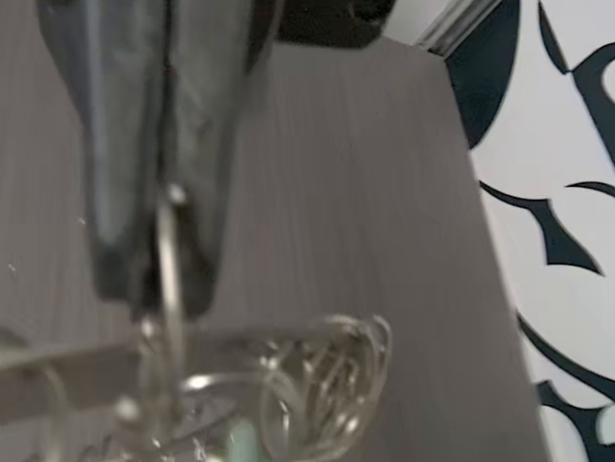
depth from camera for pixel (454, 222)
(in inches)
25.5 inches
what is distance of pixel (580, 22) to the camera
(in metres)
0.658 metres
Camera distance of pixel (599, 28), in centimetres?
63.9 centimetres
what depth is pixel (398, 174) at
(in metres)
0.634 metres
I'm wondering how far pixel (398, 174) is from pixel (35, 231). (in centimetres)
36.1 centimetres
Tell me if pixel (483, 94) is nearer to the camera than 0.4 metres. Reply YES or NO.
NO
